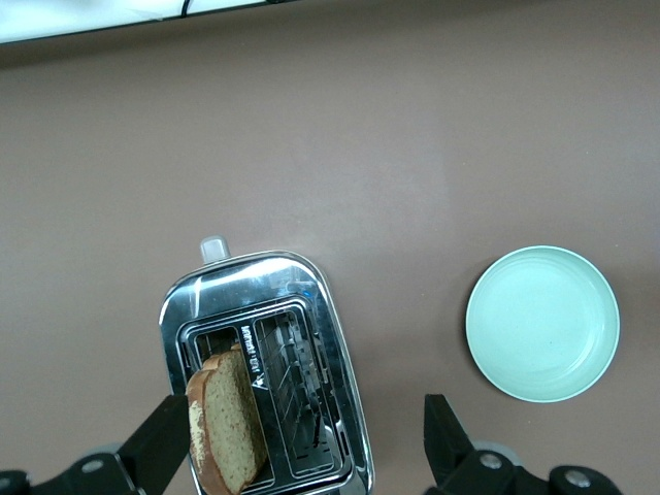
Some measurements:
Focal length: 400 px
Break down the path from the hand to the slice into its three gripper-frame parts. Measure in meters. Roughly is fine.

left: 0.07 meters, down: 0.10 meters and forward: 0.14 meters

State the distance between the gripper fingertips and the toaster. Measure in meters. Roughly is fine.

0.18 meters

